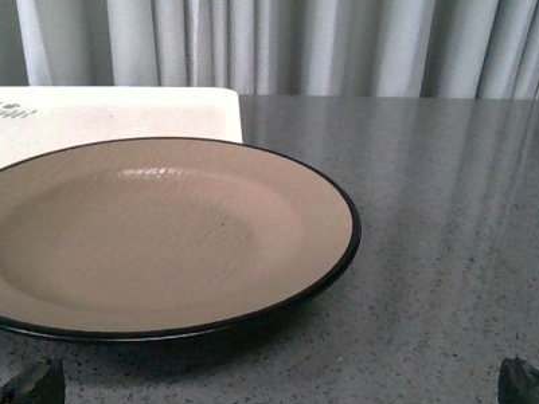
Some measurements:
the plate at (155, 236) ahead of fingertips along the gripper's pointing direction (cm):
20.6
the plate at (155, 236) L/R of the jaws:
left
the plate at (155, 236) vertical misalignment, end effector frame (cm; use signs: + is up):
-8.2
